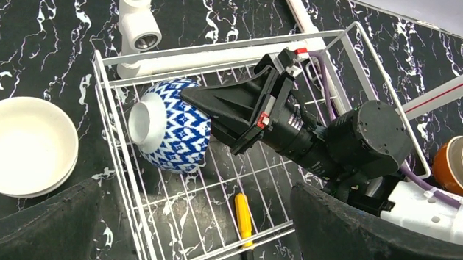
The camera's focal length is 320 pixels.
| the blue-white bowl near (169, 127) from gripper fingertips | 19.3cm |
| fingertips → the dish rack near (180, 214) | 31.8cm |
| the yellow-handled screwdriver near (243, 216) offset left or right | right 6.6cm |
| the white bowl near (20, 140) left-right offset | left 22.0cm |
